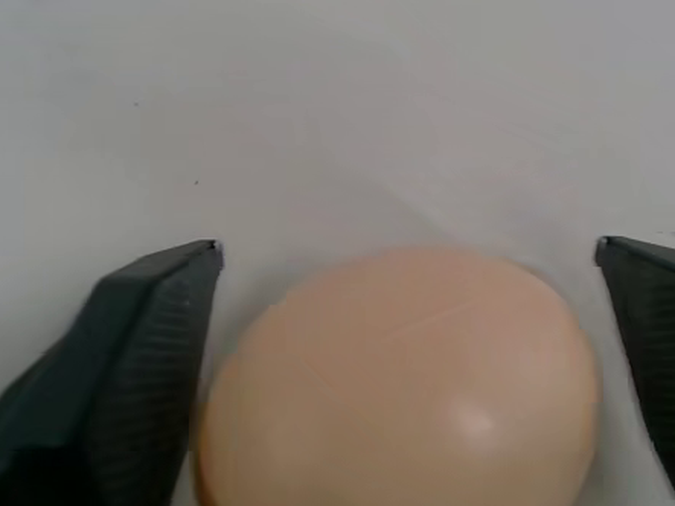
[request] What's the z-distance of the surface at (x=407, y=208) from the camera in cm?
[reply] 12.4 cm.
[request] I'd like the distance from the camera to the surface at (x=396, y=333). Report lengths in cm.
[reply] 7.3 cm.
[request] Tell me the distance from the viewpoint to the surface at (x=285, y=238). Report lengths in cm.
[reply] 11.9 cm.
